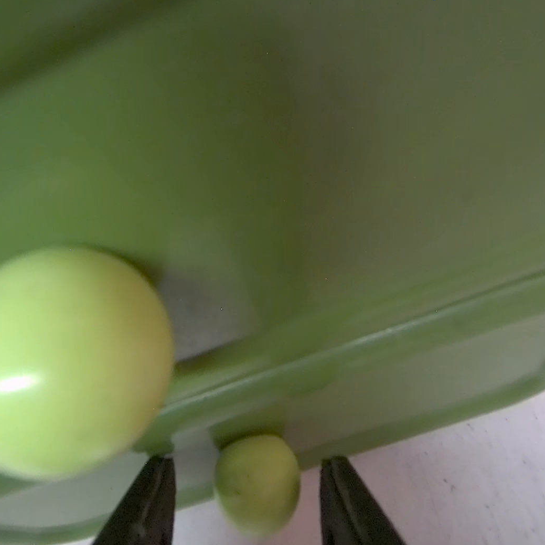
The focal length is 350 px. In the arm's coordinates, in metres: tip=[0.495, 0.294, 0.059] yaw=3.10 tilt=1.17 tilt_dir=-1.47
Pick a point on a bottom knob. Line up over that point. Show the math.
Bottom knob: at (257, 488)
Going straight down, the gripper lands at: (255, 477)
Error right in the image: about 0.002 m
Error up in the image: about -0.003 m
Image right, in the arm's axes = (cos(yaw), sin(yaw)) = (cos(3.10), sin(3.10)) = (-0.999, 0.042)
Image up, in the arm's axes = (-sin(yaw), cos(yaw)) = (-0.042, -0.999)
Move = error right * image right + error up * image up = 0.002 * (-0.999, 0.042) + (-0.003) * (-0.042, -0.999) = (-0.002, 0.003) m
Goal = tip + move = (0.495, 0.294) + (-0.002, 0.003) = (0.493, 0.297) m
Distance to move = sqrt((-0.002)^2 + 0.003^2) = 0.004 m
Lined up before moving (within 0.02 m)? 0.004 < 0.02, so yes
